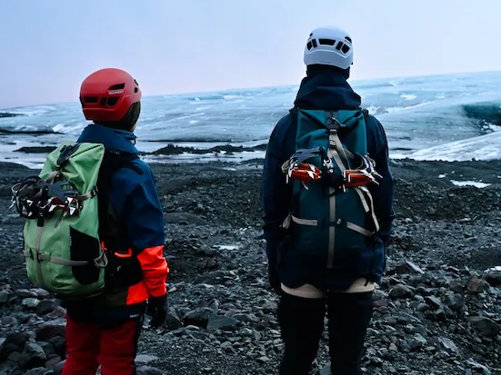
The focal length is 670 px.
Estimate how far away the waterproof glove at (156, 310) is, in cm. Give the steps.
Opposite edges: (155, 297), (157, 327)
Actual size ~ 12.8 cm
Size in the image = sqrt((157 - 155)**2 + (327 - 297)**2) = 30 px
Distance from the camera = focal length * actual size / size in the image = 670 * 12.8 / 30 = 285.9 cm
